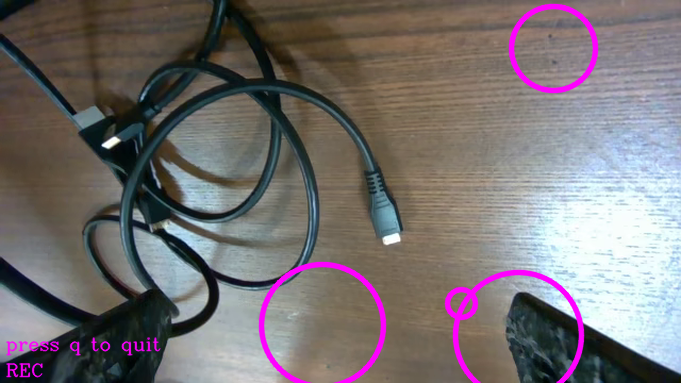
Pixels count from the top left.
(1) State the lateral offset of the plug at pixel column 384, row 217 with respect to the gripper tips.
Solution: About 2.4 cm right, I think.
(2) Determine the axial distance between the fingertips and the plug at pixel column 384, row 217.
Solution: That'd be 8.8 cm.
